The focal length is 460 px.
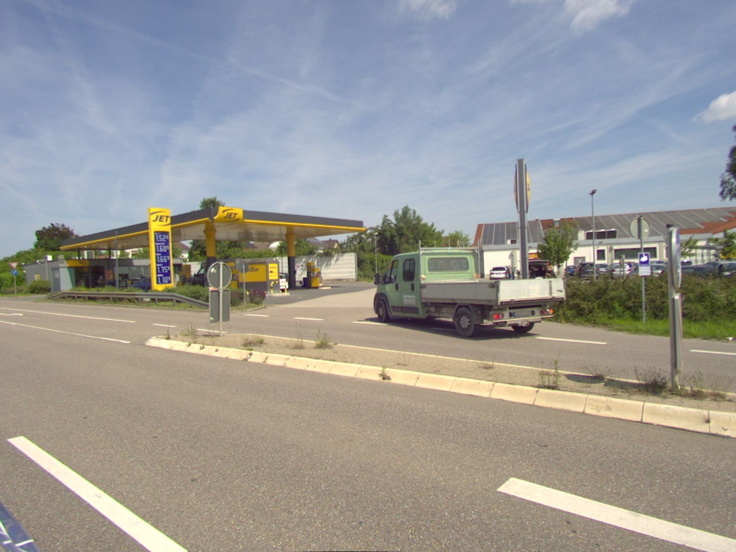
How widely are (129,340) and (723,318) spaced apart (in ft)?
49.7

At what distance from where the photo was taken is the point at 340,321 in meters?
15.7

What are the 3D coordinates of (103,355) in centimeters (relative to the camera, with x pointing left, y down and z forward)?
(537, 157, 913)

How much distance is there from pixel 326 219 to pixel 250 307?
1846 centimetres

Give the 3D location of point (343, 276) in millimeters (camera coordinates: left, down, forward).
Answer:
(2982, -5, 56308)

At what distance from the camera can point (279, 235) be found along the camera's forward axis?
41.3m

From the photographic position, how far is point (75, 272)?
52.7m

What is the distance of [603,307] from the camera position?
13.7 meters

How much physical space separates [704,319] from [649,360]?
19.3 feet

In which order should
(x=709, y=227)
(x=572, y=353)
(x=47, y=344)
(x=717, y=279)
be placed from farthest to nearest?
(x=709, y=227) → (x=717, y=279) → (x=47, y=344) → (x=572, y=353)

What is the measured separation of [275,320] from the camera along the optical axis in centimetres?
1639

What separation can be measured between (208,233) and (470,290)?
98.3 feet

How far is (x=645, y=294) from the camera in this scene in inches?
517

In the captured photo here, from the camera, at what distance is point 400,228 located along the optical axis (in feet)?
222

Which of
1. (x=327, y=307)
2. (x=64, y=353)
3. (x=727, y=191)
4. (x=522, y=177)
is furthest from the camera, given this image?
(x=327, y=307)

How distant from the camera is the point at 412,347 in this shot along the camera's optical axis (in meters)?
9.77

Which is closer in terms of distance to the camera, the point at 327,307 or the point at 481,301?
the point at 481,301

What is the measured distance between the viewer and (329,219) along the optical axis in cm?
3906

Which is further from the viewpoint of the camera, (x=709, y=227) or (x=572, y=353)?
(x=709, y=227)

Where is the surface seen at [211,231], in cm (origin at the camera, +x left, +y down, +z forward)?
(1209, -338, 3497)

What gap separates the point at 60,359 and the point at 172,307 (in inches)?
609

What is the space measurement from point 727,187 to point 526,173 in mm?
6609

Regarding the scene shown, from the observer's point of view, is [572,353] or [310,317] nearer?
[572,353]
